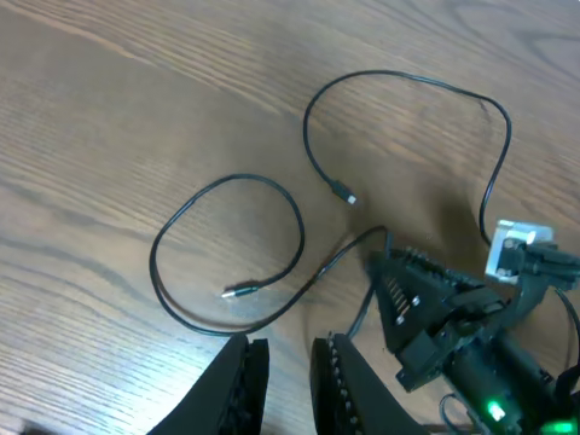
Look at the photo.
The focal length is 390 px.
Where does the plug at (241, 290) sit laterally compared with the fingertips? Answer: Left 5.0cm
